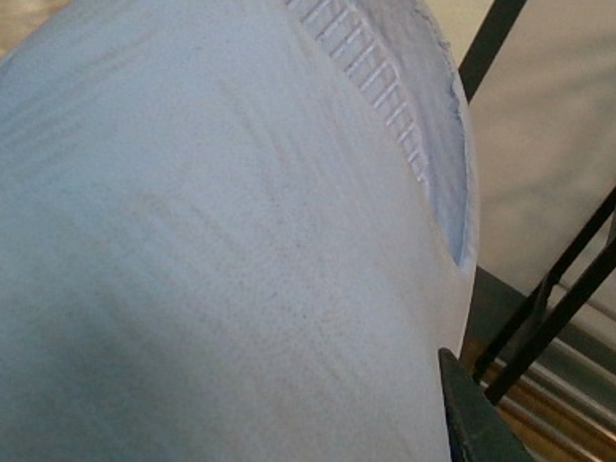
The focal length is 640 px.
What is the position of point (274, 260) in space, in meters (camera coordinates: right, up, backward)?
(-0.003, -0.003, -0.068)

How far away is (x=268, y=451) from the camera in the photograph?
0.207 feet

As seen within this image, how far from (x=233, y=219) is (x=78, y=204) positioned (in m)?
0.015

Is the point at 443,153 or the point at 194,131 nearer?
the point at 194,131

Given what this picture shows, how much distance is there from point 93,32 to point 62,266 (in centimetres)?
2.8

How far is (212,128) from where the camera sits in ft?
0.228

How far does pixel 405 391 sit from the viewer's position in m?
0.074

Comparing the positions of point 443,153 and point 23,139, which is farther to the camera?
point 443,153

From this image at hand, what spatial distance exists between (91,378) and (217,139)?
2.7cm

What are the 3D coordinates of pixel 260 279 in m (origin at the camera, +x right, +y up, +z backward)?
(-0.005, -0.005, -0.066)

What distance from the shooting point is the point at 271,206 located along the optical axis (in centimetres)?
6.9

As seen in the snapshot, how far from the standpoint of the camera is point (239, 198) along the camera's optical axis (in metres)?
0.068

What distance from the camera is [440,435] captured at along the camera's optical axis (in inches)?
2.81

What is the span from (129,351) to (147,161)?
0.063 feet

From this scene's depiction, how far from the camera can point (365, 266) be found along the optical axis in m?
0.074

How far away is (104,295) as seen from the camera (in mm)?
63

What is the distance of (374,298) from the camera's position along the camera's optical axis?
0.242 ft

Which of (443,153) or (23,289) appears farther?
(443,153)

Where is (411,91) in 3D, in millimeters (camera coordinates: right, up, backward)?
(19, 26, -116)

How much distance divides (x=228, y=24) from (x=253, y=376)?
4.2 cm
